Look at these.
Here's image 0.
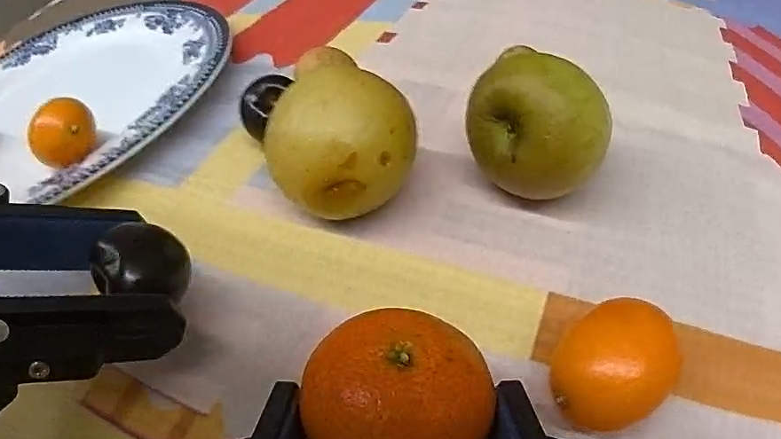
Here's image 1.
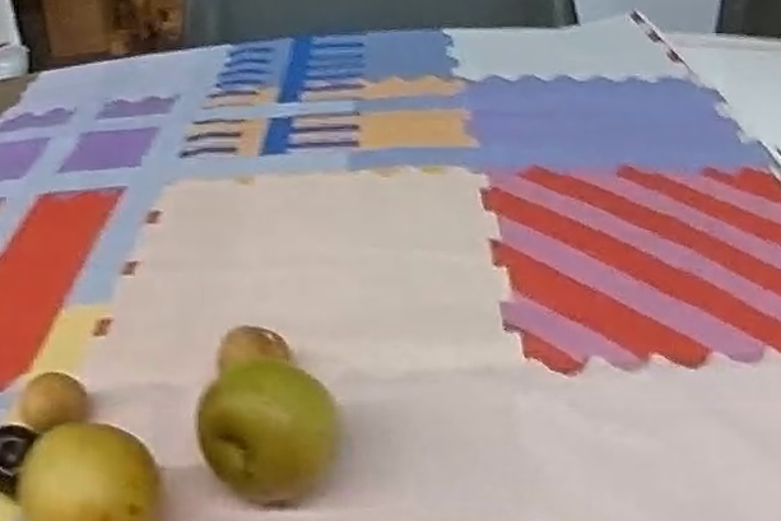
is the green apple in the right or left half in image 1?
left
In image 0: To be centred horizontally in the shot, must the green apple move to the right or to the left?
left
